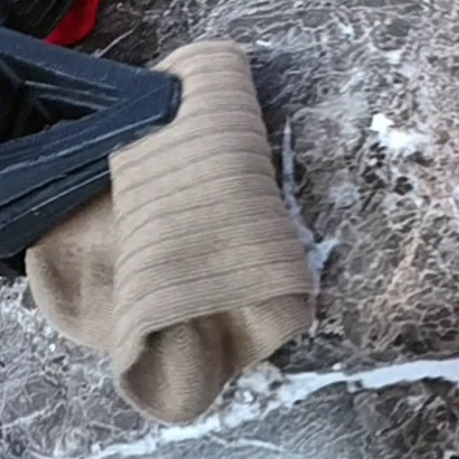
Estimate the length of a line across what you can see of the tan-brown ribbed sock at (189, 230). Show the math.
Physical span ≈ 6.9 cm
Opposite edges: (114, 154), (292, 336)
Apparent span = sqrt((292 - 114)^2 + (336 - 154)^2) = 255 px
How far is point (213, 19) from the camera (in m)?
0.194
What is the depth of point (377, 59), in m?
0.165
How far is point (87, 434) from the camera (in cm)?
18.7
